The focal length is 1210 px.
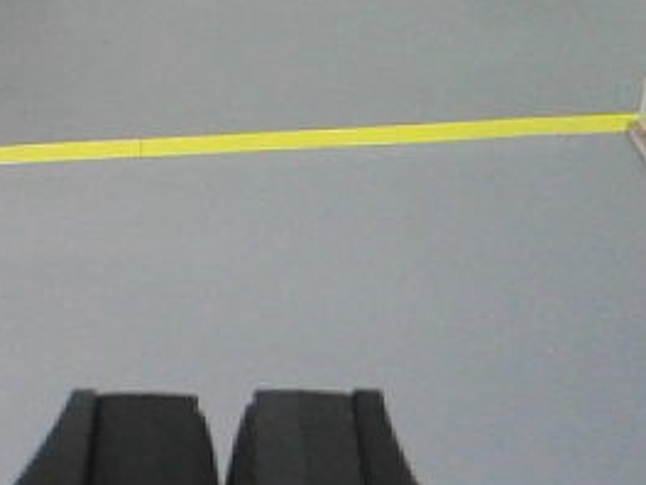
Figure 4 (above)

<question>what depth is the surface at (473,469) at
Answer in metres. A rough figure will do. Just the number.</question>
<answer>1.3</answer>
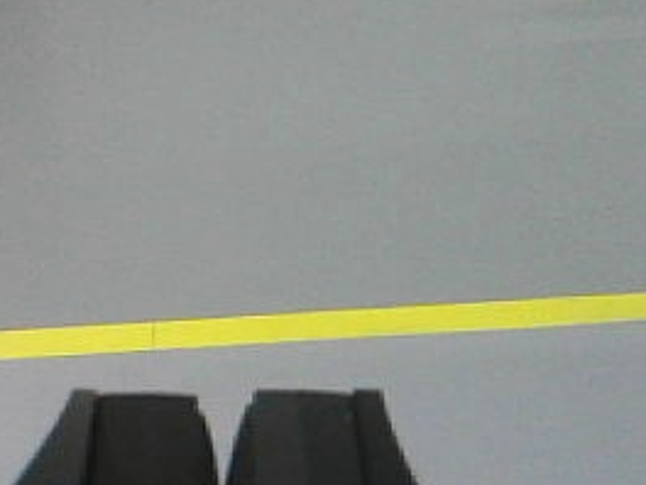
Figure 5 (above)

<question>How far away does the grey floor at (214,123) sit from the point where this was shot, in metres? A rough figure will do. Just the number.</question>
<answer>1.9</answer>
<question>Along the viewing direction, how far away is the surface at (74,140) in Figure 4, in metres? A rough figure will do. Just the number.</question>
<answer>1.9</answer>
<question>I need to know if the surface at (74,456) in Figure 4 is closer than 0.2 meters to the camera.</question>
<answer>Yes</answer>
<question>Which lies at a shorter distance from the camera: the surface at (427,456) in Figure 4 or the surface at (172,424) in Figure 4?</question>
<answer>surface at (172,424) in Figure 4</answer>
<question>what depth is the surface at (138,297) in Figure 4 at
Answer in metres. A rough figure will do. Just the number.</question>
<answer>1.6</answer>
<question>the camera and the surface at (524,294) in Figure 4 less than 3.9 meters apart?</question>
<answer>Yes</answer>
